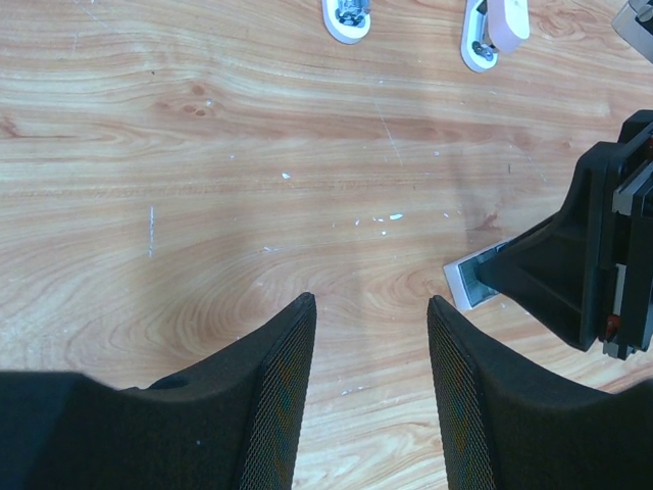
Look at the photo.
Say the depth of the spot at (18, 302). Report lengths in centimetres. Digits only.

18.7

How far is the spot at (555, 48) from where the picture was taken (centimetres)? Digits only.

34.2

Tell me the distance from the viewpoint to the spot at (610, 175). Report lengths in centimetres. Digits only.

15.6

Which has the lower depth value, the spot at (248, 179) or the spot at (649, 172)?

spot at (649, 172)

